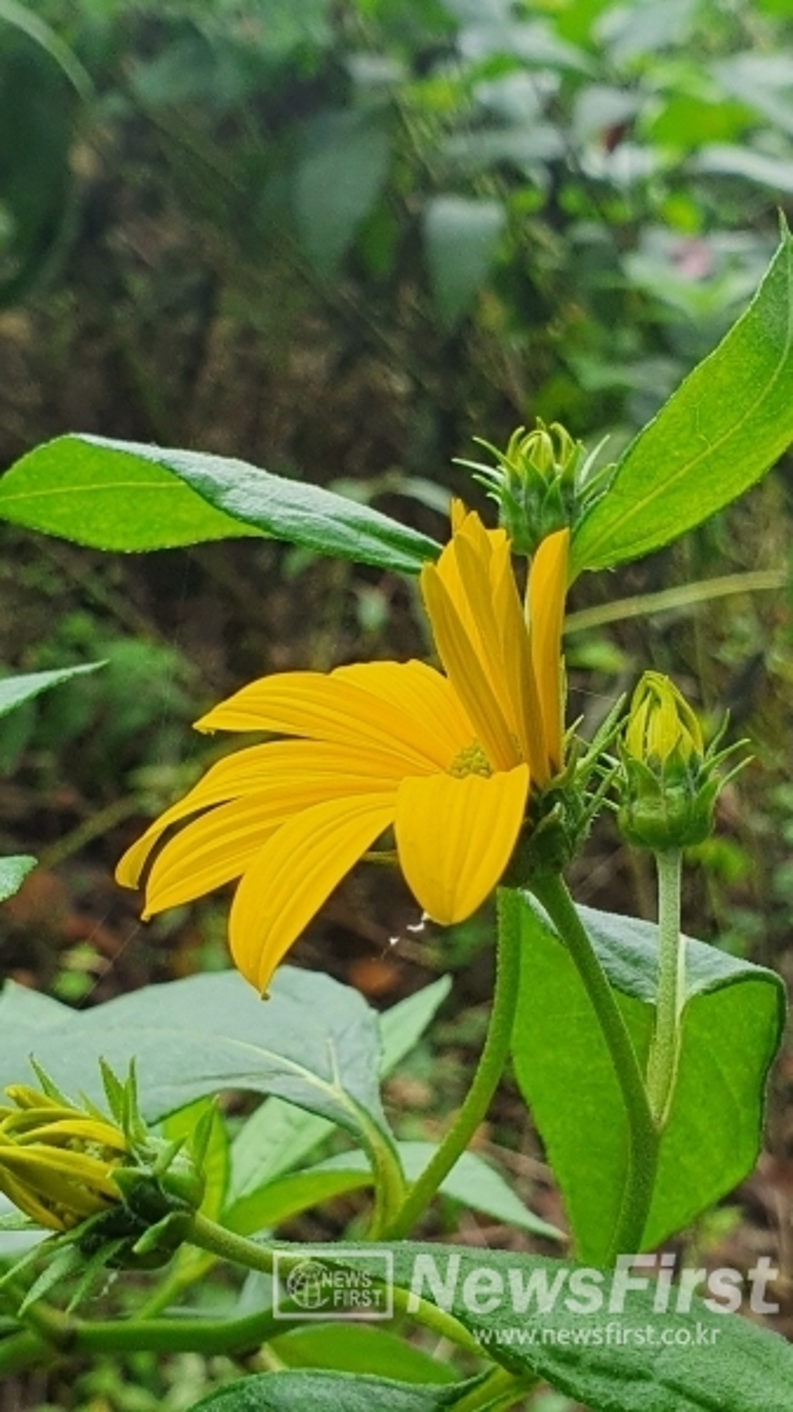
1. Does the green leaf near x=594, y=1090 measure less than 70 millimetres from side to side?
yes
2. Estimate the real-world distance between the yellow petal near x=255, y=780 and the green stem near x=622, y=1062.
Roughly 58 millimetres in a straight line.
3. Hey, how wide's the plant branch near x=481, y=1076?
The plant branch near x=481, y=1076: about 3 millimetres.
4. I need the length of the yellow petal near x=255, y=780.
Around 47 millimetres, longest side.
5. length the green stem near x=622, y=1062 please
47 millimetres end to end.
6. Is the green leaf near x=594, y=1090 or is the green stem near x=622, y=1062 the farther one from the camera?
Farther: the green leaf
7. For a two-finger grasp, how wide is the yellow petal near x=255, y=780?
My estimate is 12 millimetres.
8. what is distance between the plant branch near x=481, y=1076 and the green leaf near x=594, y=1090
Somewhere around 35 millimetres.
